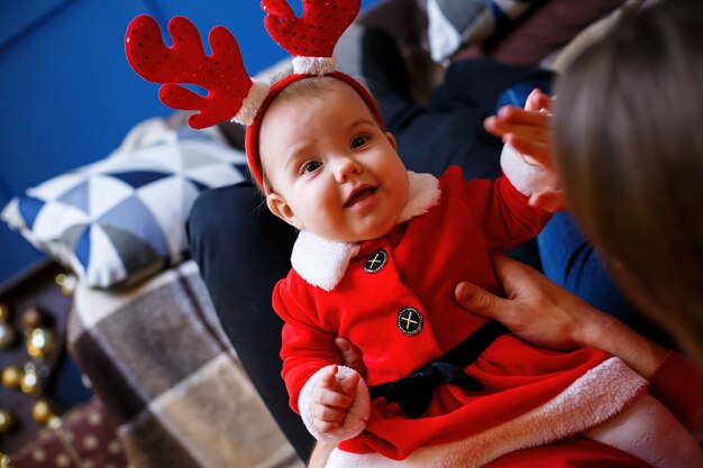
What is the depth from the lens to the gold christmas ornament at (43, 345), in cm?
213.3
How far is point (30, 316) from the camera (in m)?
2.141
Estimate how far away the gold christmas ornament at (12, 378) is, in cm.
211.5
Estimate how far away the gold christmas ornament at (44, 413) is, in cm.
208.4
